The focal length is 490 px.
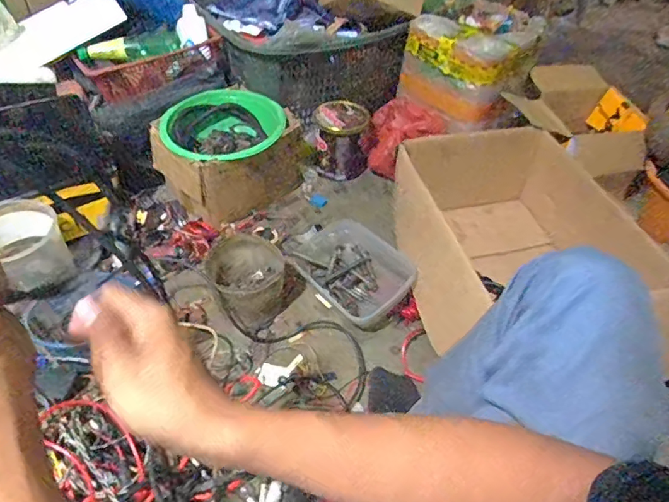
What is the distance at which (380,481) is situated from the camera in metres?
0.330

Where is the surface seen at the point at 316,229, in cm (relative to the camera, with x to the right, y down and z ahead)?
(-4.0, -4.8, 112.2)

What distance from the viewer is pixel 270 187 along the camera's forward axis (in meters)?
1.182

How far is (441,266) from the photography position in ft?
2.895

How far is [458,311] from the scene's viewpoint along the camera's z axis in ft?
2.711

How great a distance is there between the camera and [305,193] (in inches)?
48.32

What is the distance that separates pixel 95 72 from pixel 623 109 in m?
1.248

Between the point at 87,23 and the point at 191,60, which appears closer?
the point at 87,23

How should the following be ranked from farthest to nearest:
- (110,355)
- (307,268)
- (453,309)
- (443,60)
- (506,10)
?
(506,10), (443,60), (307,268), (453,309), (110,355)

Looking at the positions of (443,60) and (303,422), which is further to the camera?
(443,60)

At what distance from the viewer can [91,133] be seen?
1003mm

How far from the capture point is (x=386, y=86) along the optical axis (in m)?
1.286

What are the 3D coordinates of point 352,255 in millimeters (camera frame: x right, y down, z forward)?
(40, 11, 1077)

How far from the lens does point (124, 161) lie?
106.8 centimetres

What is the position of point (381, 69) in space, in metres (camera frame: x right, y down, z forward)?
(0.121, -0.465, 1.263)

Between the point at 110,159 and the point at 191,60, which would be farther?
the point at 191,60

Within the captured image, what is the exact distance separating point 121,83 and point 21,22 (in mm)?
229

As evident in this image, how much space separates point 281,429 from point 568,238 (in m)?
1.026

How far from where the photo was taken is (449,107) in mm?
1271

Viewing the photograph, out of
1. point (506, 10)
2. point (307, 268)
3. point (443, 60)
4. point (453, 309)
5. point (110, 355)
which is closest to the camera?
point (110, 355)

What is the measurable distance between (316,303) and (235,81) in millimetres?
584

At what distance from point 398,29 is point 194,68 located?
1.634 ft

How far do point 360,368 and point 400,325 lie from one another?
0.116 m
